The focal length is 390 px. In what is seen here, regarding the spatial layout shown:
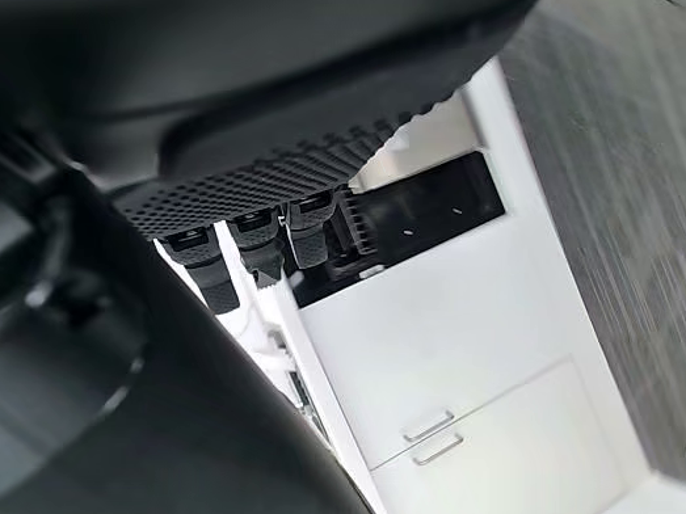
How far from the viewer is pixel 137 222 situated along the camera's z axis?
8.8 cm

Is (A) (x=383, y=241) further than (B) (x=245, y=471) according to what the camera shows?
Yes

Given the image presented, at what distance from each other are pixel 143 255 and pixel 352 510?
68 mm

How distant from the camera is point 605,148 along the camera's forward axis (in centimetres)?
94.3

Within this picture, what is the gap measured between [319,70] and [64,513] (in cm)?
7.4

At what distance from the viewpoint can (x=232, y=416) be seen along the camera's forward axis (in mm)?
63

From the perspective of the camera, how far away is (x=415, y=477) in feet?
3.09

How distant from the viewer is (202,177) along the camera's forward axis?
7.7 cm

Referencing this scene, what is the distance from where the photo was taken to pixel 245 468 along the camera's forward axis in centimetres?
6.4

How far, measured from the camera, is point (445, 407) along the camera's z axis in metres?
0.95

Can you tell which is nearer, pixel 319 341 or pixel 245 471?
pixel 245 471

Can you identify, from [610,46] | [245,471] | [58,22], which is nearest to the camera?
[58,22]

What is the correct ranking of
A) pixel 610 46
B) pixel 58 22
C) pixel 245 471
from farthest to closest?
pixel 610 46 → pixel 245 471 → pixel 58 22

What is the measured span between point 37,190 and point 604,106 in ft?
3.67

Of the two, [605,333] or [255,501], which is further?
[605,333]

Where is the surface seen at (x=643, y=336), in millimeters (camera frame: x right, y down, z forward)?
(707, 191, 971)

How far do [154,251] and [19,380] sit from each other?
26 millimetres

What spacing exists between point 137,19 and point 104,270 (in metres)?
0.03

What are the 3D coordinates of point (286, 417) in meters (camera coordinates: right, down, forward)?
(-0.011, 0.031, 0.073)

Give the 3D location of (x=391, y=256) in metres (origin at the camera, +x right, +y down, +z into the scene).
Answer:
(0.114, 0.000, 0.947)

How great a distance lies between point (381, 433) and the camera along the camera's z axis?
927 millimetres

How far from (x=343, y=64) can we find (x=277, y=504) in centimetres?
7.5

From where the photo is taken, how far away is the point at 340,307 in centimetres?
94.0
